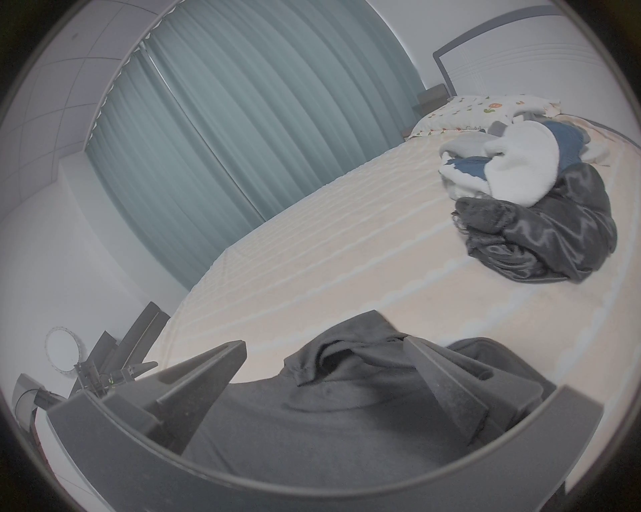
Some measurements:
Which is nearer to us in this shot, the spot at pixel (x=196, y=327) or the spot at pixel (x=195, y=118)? the spot at pixel (x=196, y=327)
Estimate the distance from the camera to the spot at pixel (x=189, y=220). 1501 millimetres
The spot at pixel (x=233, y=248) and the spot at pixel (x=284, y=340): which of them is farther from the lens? the spot at pixel (x=233, y=248)
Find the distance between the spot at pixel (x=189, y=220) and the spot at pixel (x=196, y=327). 1531 millimetres
